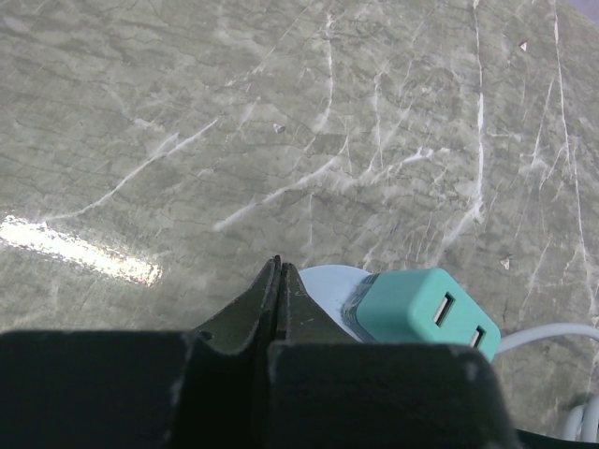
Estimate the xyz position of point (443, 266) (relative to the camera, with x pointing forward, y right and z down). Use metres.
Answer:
(0.226, 0.089, 0.024)

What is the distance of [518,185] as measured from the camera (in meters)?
0.270

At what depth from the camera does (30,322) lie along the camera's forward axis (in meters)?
0.140

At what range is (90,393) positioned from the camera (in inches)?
1.21

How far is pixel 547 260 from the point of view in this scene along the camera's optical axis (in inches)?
10.45

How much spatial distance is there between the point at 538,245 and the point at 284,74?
21.7 cm

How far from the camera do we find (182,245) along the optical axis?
16.8cm

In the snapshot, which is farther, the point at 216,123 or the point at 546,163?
the point at 546,163

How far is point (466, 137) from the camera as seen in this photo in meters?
0.259

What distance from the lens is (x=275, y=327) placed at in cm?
8.6

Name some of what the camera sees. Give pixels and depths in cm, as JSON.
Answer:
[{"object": "teal charger", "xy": [421, 313], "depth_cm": 13.0}]

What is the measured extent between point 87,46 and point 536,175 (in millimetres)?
307

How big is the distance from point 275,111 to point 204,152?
0.048 m

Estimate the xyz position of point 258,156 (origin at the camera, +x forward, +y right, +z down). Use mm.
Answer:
(192, -21, -37)

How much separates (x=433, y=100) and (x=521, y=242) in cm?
11.9

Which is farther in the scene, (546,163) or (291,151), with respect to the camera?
(546,163)

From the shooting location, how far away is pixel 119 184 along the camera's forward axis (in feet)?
0.535

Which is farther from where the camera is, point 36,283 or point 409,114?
point 409,114
